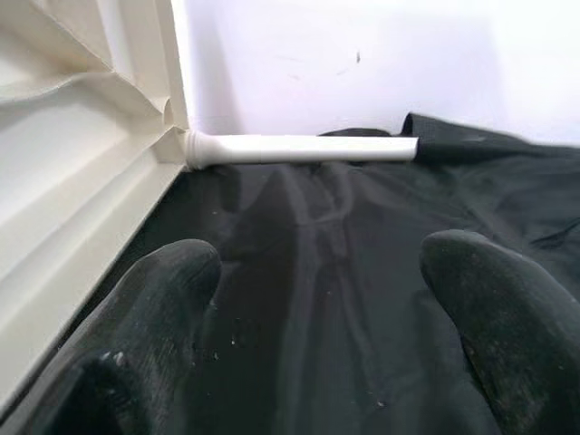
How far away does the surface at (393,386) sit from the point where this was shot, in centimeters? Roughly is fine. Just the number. 16
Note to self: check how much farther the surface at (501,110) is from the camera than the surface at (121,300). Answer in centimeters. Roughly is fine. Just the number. 52
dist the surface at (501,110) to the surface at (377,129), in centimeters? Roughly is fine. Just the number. 20
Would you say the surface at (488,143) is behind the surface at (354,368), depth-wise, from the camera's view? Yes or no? yes
